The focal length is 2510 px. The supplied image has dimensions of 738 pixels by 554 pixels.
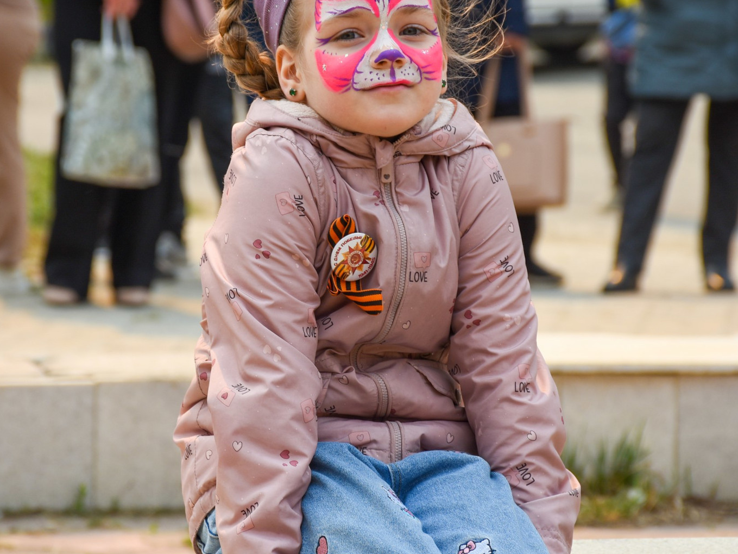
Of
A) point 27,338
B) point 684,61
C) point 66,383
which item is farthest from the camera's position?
point 684,61

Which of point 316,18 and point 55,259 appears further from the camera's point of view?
point 55,259

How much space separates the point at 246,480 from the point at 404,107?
0.80 meters

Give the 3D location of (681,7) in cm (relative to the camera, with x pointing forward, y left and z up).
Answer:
(1055, -131, 113)

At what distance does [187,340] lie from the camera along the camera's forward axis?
8.54 meters

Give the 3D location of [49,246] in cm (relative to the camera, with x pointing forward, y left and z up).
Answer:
(965, 123, 12)

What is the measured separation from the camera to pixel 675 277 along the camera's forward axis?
12.0 m

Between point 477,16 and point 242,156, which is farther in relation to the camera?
point 477,16

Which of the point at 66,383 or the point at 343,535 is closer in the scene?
the point at 343,535

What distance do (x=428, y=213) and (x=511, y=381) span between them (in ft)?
1.15

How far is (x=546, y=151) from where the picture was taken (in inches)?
408

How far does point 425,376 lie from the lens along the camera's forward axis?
4743mm

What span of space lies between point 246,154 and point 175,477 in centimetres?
263

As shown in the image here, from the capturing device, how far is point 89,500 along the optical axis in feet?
22.9

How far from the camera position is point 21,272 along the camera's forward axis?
10.4 m

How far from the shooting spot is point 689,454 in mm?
7298

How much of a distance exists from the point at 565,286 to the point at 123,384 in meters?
4.67

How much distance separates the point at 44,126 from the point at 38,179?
20.4 ft

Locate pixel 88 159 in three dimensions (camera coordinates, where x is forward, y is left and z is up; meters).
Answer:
(9.18, 1.03, 0.43)

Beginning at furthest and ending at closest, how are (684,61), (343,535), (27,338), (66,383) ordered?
(684,61), (27,338), (66,383), (343,535)

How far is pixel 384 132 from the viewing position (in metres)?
4.61

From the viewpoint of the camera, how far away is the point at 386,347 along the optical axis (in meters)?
4.70

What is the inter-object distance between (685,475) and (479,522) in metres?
3.07
